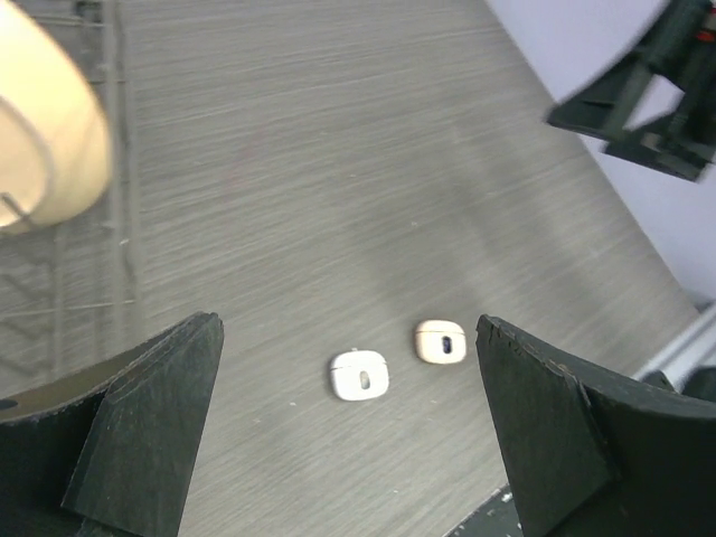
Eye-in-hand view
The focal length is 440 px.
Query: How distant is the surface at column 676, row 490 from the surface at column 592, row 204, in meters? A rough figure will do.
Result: 0.67 meters
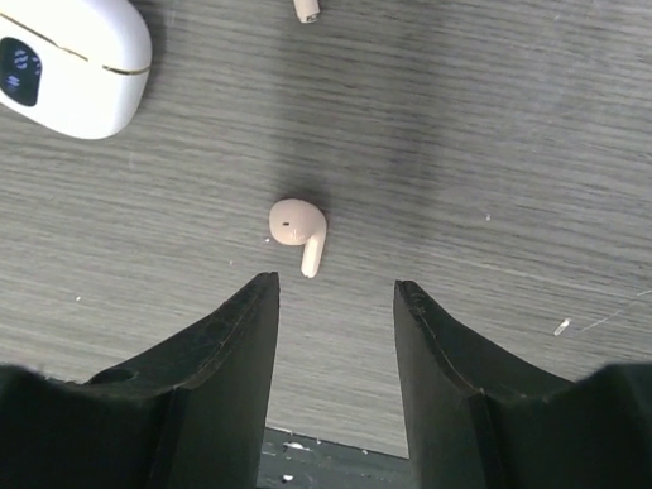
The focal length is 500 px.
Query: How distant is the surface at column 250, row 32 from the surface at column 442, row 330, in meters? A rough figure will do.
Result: 0.10 meters
